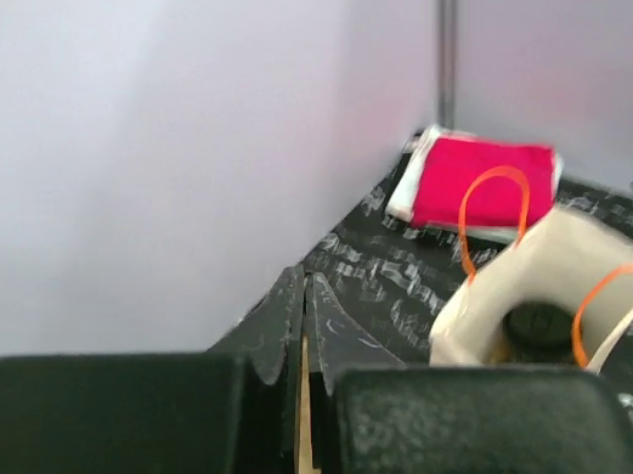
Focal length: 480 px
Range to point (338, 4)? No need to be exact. Approximately 70 centimetres.
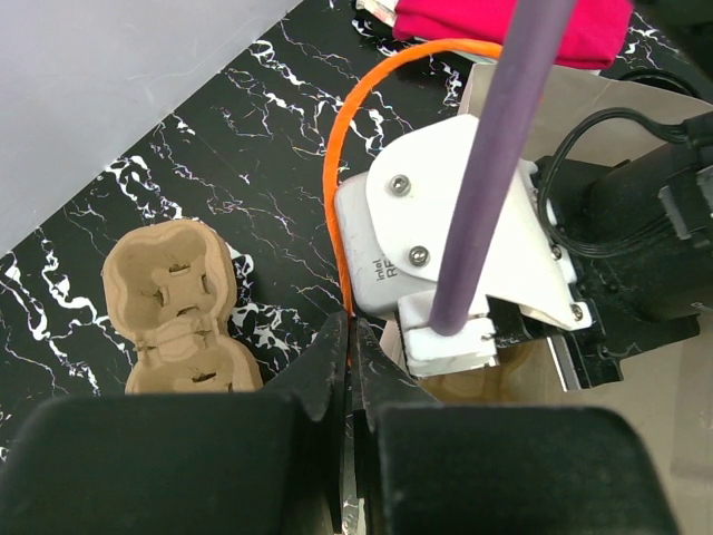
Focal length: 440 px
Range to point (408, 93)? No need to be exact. Approximately 49 centimetres.
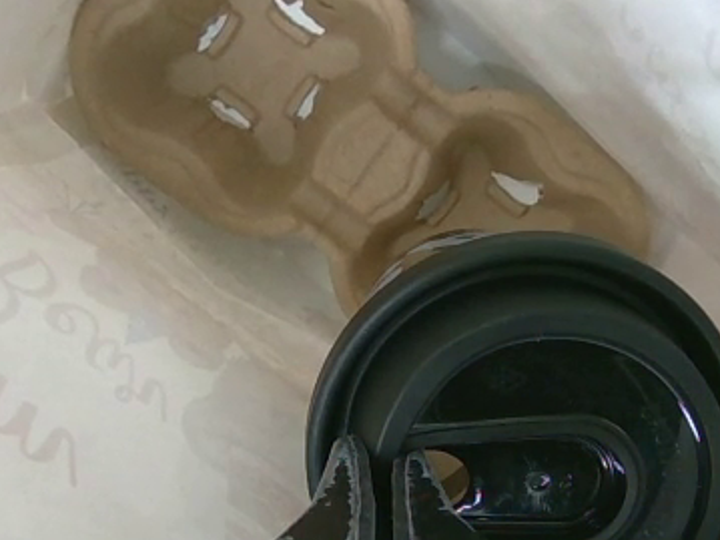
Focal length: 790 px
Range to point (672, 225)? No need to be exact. Approximately 28 centimetres.
